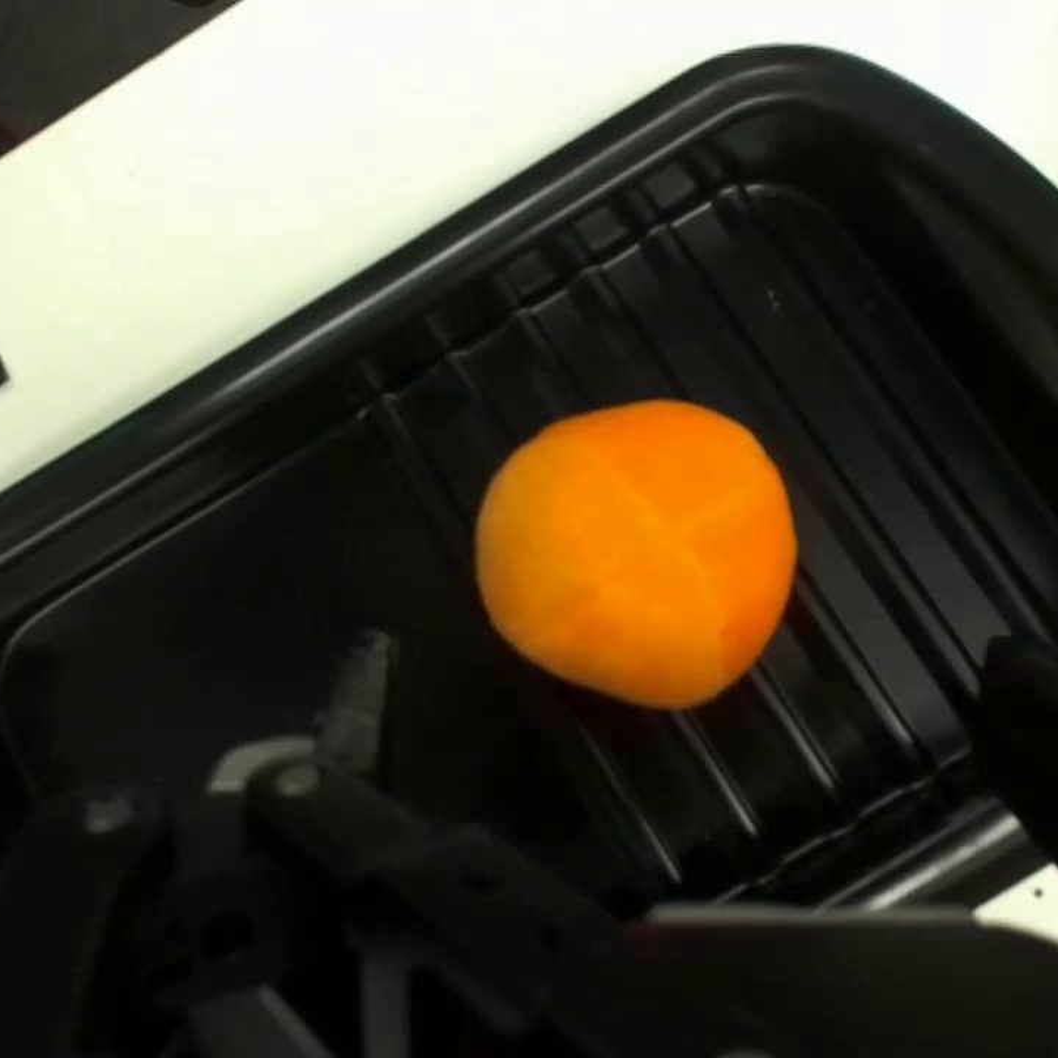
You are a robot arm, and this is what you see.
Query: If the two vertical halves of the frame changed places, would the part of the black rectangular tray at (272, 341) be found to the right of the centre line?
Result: yes
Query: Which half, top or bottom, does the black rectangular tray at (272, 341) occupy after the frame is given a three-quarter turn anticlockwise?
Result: top
